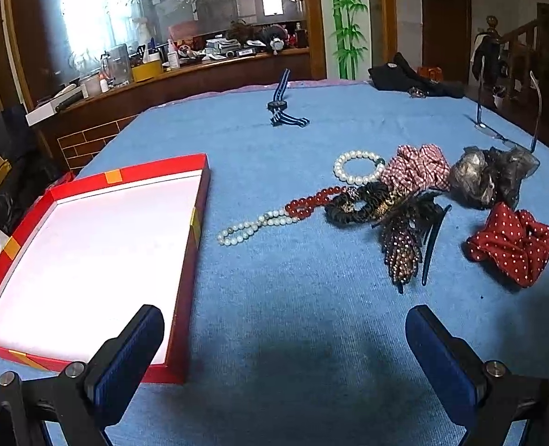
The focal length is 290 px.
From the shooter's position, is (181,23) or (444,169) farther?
(181,23)

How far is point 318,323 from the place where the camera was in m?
0.180

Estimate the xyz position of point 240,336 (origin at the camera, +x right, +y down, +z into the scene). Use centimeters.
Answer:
(-2.3, 7.6, 17.9)

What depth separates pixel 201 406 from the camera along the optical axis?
14.2 cm

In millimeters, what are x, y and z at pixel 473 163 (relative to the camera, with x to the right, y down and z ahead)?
(202, -61, 236)

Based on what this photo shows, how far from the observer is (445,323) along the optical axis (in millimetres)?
161

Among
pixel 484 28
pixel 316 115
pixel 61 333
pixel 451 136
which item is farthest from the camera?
pixel 484 28

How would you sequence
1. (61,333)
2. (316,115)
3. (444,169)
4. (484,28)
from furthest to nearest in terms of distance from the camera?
(484,28)
(316,115)
(444,169)
(61,333)

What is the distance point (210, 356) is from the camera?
0.169 m

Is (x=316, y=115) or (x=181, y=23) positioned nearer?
(x=316, y=115)

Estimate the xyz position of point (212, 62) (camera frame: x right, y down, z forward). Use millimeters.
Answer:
(-199, -503, 784)

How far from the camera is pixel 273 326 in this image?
0.600 feet

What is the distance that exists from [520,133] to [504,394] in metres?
0.599

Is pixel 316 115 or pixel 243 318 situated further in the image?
pixel 316 115

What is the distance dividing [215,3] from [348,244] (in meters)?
1.024

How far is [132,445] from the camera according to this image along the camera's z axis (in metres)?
0.118

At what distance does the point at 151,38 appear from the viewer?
2.764ft

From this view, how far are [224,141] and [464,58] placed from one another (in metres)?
4.894

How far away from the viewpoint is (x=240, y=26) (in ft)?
2.612

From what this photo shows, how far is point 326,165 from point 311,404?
0.274 meters

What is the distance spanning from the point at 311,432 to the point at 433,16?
16.386ft

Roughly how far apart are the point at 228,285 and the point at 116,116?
95.5 cm

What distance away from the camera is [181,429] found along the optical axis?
5.12 inches
